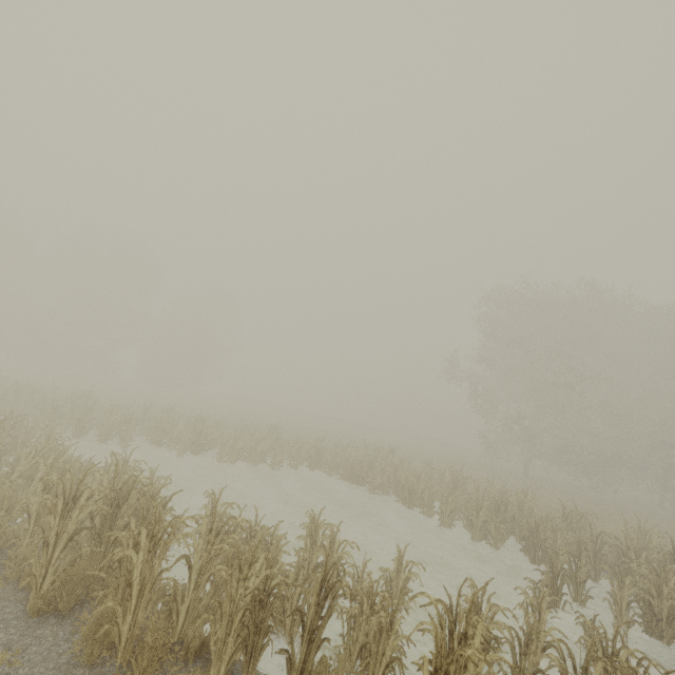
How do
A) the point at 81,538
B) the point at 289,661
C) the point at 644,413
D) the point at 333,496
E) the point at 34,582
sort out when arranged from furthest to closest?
1. the point at 644,413
2. the point at 333,496
3. the point at 81,538
4. the point at 34,582
5. the point at 289,661

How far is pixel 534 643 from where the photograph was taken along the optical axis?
5.67m

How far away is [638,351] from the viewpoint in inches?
1056

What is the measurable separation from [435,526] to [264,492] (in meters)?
7.53

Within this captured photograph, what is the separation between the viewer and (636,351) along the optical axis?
88.2 ft

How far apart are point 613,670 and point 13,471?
1252cm

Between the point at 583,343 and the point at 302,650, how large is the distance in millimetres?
30128

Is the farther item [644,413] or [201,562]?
[644,413]

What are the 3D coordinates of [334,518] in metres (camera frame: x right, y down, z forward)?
(-0.11, 7.25, 13.52)

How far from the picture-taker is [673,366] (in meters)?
26.7

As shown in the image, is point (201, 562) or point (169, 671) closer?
point (169, 671)

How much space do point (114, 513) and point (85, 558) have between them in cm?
80

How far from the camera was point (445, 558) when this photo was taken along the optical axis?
452 inches

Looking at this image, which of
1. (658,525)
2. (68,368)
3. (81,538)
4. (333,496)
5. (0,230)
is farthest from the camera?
(68,368)

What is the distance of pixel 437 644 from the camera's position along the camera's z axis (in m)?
3.36

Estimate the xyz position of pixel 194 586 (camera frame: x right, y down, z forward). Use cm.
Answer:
(-217, 378, 511)

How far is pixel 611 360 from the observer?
27500 mm

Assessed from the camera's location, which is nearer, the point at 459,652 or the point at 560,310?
the point at 459,652

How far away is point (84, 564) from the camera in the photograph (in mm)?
5156

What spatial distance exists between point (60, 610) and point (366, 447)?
18.2 meters

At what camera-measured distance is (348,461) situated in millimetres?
17672
